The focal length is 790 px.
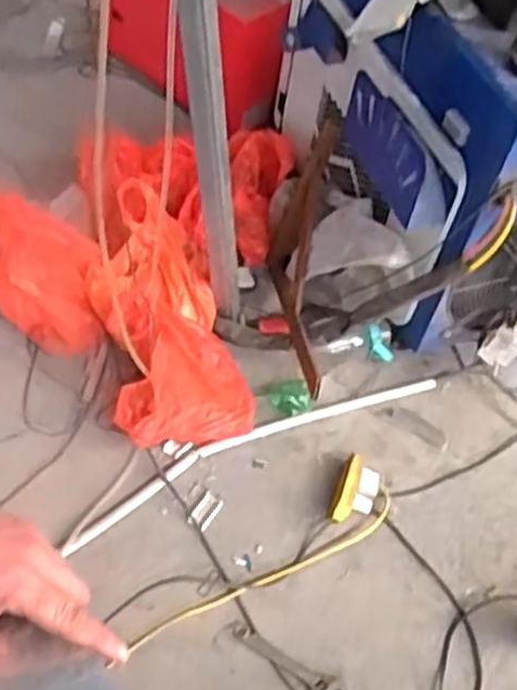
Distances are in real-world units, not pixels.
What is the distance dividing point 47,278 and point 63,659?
1.320 meters

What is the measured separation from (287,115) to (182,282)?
0.585 m

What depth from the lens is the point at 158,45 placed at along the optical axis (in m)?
2.245

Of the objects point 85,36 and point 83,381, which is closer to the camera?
point 83,381

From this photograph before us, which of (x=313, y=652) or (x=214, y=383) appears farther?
(x=214, y=383)

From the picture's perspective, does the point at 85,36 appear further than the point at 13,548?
Yes

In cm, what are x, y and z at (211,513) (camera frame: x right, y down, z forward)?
(-9.6, 34.6, 159.1)

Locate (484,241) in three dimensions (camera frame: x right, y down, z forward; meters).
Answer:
(0.408, -0.179, 1.547)

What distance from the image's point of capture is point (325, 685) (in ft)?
4.582

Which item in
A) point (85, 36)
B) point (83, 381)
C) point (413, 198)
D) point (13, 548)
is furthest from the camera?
point (85, 36)

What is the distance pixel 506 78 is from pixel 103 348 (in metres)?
0.924

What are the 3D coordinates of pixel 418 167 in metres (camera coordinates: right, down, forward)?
(0.284, -0.312, 1.544)

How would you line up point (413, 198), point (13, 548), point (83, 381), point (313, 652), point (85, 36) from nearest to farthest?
point (13, 548) < point (313, 652) < point (413, 198) < point (83, 381) < point (85, 36)

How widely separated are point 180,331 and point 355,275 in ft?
1.278

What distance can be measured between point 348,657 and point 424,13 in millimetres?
1127

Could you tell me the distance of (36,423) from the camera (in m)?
1.719

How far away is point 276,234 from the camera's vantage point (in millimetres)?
1987

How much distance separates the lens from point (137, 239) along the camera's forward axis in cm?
180.2

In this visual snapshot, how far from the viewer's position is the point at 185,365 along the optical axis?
5.661ft

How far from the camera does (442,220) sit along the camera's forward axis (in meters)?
1.571

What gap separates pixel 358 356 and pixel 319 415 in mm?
166

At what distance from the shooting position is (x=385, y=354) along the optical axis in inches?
71.44

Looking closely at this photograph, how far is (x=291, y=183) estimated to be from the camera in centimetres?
193.1
